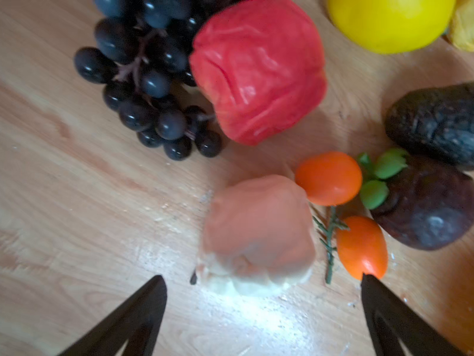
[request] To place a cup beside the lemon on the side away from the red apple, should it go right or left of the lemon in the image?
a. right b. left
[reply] a. right
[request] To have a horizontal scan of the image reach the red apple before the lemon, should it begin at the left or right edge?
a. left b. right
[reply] a. left
